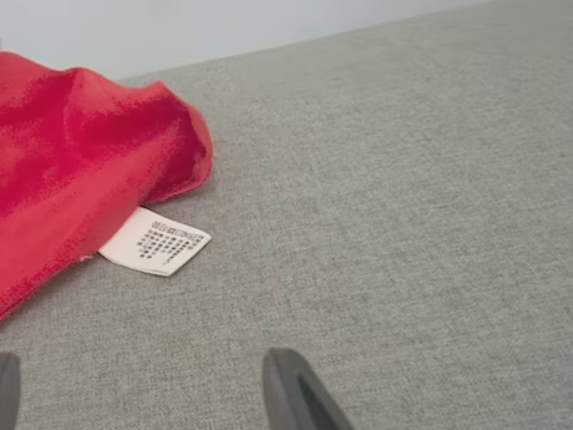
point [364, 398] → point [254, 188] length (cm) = 10.6
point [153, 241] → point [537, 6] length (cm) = 29.6
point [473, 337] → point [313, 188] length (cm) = 8.7
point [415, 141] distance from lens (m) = 0.262
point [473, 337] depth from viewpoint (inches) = 6.7
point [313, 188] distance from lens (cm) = 23.6
